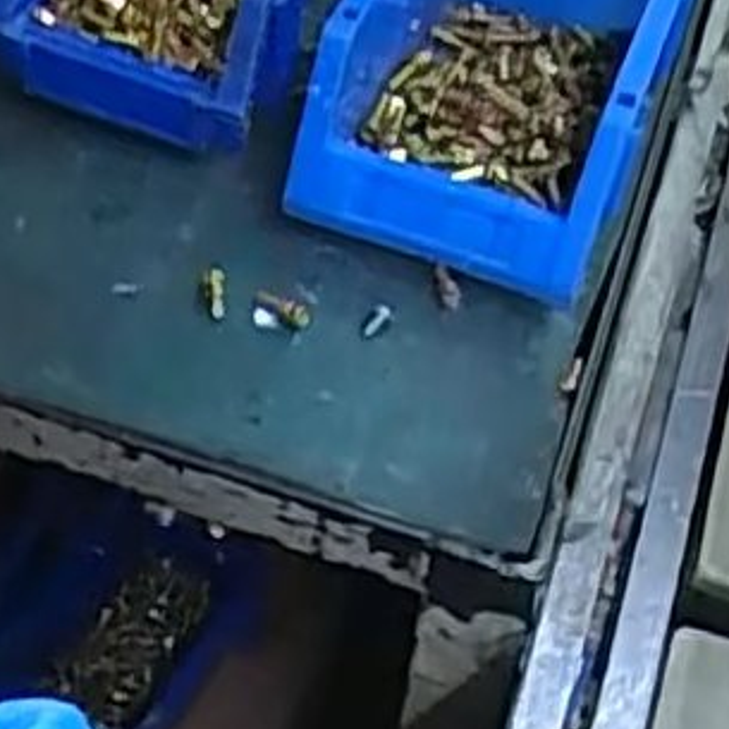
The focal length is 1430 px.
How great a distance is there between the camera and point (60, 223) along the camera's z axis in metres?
0.512

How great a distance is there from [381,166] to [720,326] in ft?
0.483

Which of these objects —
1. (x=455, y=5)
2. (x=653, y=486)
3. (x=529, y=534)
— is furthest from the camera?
(x=455, y=5)

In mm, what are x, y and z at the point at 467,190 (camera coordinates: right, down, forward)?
(35, -59, 484)

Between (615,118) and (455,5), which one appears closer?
(615,118)

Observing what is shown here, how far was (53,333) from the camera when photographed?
0.495 m

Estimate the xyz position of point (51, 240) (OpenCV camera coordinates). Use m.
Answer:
(-0.110, -0.044, 0.511)

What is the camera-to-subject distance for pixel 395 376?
0.489 metres

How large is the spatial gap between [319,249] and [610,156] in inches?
4.22

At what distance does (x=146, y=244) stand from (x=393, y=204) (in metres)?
0.090

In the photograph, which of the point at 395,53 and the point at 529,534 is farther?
the point at 395,53

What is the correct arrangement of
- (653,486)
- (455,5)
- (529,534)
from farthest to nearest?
(455,5), (653,486), (529,534)

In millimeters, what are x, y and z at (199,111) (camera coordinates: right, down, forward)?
(-58, -89, 506)

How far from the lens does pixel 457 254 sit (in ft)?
1.601

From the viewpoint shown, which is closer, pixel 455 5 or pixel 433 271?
pixel 433 271

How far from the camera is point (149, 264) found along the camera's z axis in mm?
505

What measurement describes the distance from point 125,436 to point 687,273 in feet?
0.735

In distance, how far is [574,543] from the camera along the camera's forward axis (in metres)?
0.479

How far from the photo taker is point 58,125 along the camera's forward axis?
1.729 ft

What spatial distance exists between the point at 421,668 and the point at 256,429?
11.1 centimetres

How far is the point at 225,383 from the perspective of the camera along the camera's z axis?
1.600 feet

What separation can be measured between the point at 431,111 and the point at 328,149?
6.0 cm

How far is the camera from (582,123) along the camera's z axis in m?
0.524
